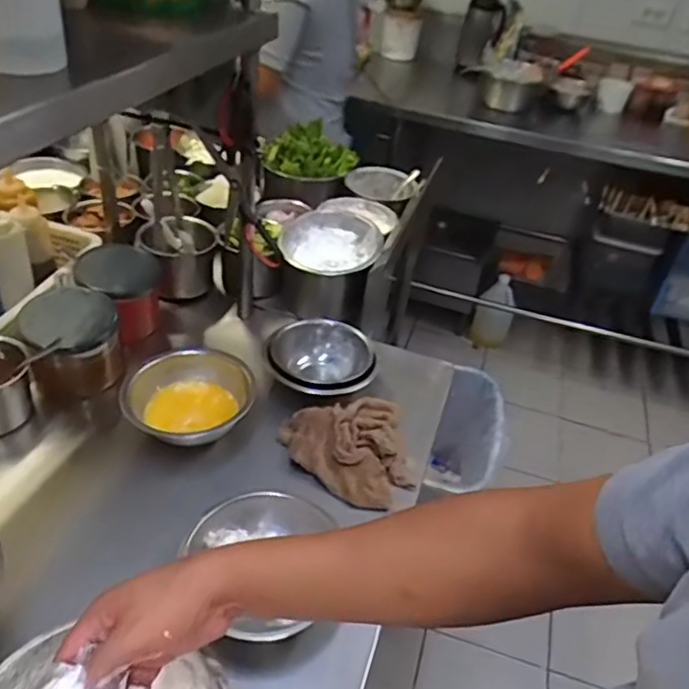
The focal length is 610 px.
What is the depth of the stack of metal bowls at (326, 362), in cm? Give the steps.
Edges: (264, 357), (376, 357)
True size ≈ 17.2 cm
Apparent size = 376 - 264 = 112 px
Distance from the camera = focal length · true size / apparent size = 610 · 17.2 / 112 = 93.7 cm
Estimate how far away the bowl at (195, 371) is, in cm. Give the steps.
Edges: (118, 398), (255, 398)
True size ≈ 18.9 cm
Apparent size = 255 - 118 = 137 px
Distance from the camera = focal length · true size / apparent size = 610 · 18.9 / 137 = 84.2 cm
